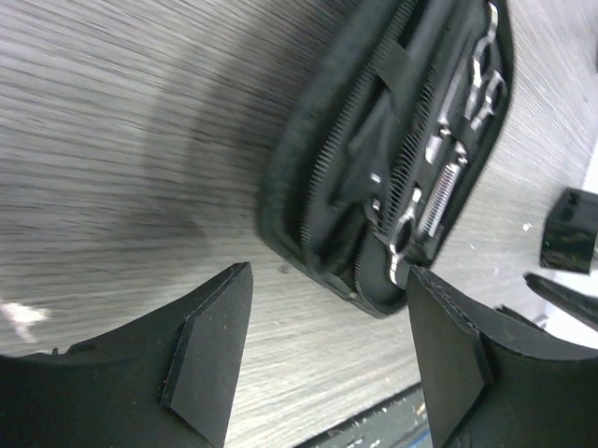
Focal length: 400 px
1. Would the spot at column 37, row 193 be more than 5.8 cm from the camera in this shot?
Yes.
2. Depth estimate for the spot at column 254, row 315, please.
18.5 cm.
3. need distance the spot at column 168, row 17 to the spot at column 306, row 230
9.3 cm.
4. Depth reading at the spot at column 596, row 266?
50.6 cm.
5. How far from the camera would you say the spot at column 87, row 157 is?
12.2 cm.
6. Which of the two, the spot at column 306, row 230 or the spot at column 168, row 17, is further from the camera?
The spot at column 306, row 230.
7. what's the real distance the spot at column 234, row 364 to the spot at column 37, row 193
7.4 cm.
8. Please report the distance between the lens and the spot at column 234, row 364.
12.8 cm.
